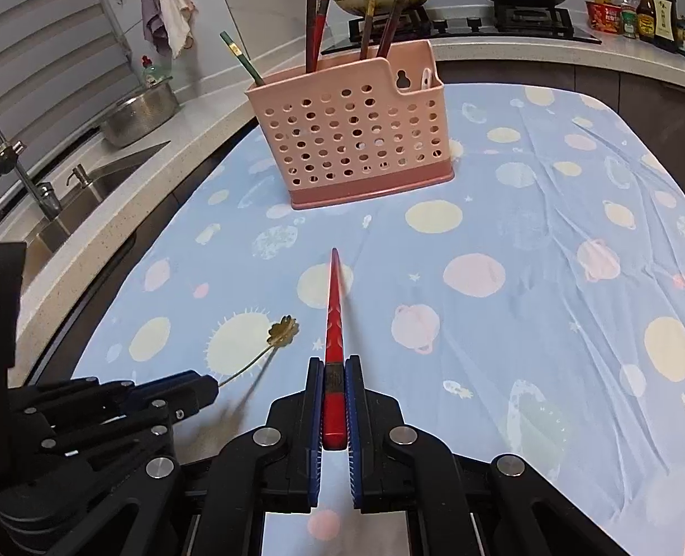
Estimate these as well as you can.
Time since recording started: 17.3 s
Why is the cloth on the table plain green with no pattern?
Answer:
The cloth is actually light blue, with a pattern of planets and round spots.
Would point (326, 180) be farther from the viewpoint than point (551, 399)? Answer in JSON.
Answer:
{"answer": true}
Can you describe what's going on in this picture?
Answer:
In a kitchen, a black gripper holds a red stick-like object over a light blue patterned tablecloth, with a pink perforated basket of utensils on the table and a sink and stove along the counter behind.
Who is nearer to the camera, the pink perforated utensil holder at (351, 125) or the steel bowl at (139, 113)? Answer in JSON.
Answer:
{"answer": "pink perforated utensil holder"}
How far is the pink perforated utensil holder at (351, 125) located from point (551, 399)? Use centimetres. A rough figure will do. Answer in JSON.
Answer:
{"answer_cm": 28}
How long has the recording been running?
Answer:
The recording has been running for 17.3 seconds.
